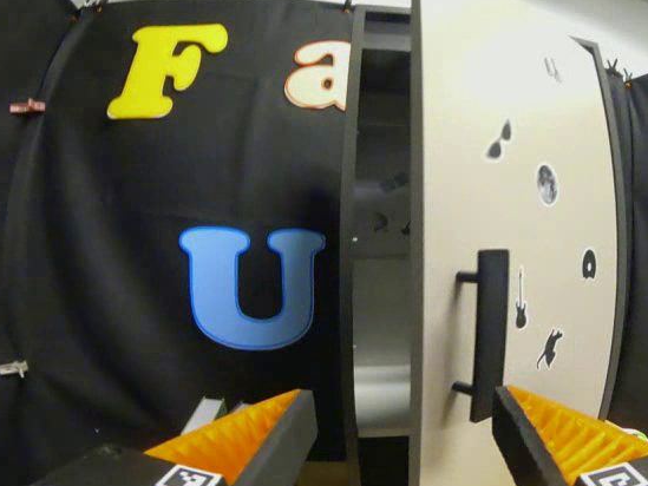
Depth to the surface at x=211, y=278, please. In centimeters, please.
Approximately 81.7cm.
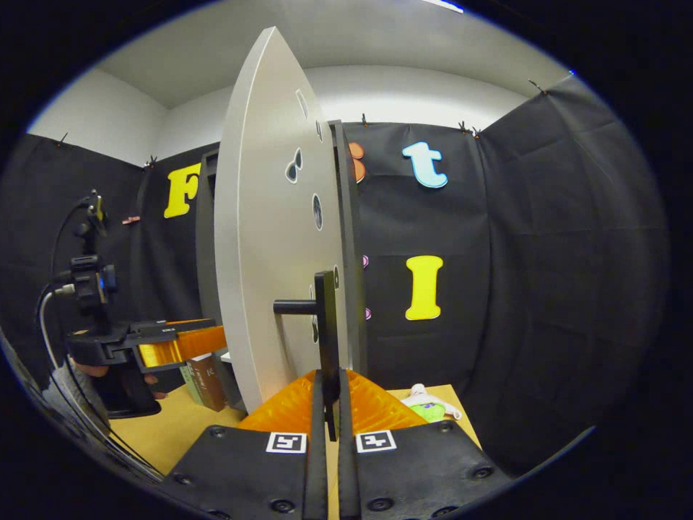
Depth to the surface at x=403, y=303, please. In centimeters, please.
Approximately 40.7cm.
